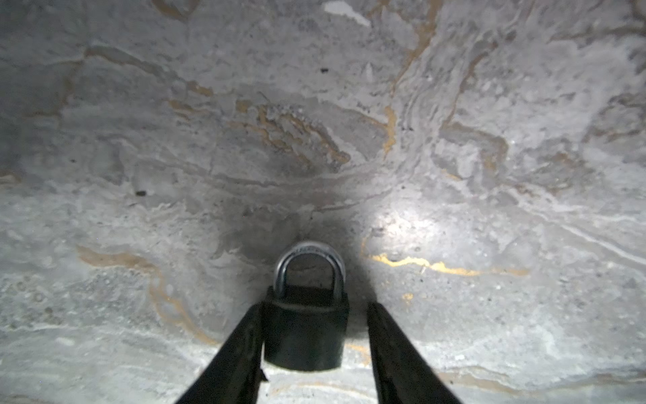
Prompt: How far off is point (x=102, y=64) from whoever took this picture in cm? A rough figure will do. Spell it out.
Response: Seven centimetres.

Prompt: Give me the depth of the dark padlock. (Unit: cm) A rough figure will do. Spell it out. If it isn't there, say "unknown".
Response: Eight centimetres.

Prompt: Between point (x=132, y=108) and point (x=250, y=230), what's the distance in cm? A rough figure will do. Spell it out.
Response: Five centimetres.

